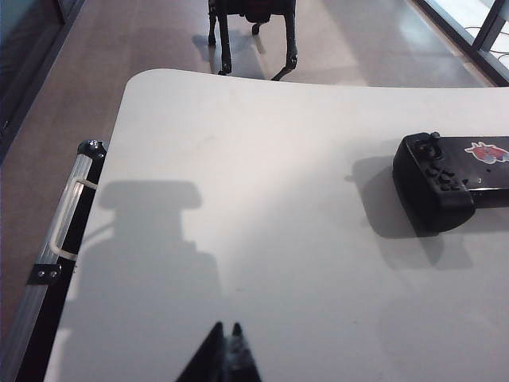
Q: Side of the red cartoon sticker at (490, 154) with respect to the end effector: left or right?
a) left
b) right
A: b
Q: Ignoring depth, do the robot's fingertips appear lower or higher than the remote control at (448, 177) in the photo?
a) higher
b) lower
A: b
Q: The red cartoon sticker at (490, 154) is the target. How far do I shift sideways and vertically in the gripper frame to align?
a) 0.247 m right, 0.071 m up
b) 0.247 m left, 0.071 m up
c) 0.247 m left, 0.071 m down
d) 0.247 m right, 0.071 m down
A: d
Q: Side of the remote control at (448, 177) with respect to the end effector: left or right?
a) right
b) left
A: a
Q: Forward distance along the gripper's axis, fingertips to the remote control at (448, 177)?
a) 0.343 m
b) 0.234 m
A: b
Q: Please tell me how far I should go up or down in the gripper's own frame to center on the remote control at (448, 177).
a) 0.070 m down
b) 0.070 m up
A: a
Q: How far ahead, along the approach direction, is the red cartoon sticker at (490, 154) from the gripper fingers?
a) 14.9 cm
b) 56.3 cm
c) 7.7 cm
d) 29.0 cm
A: d
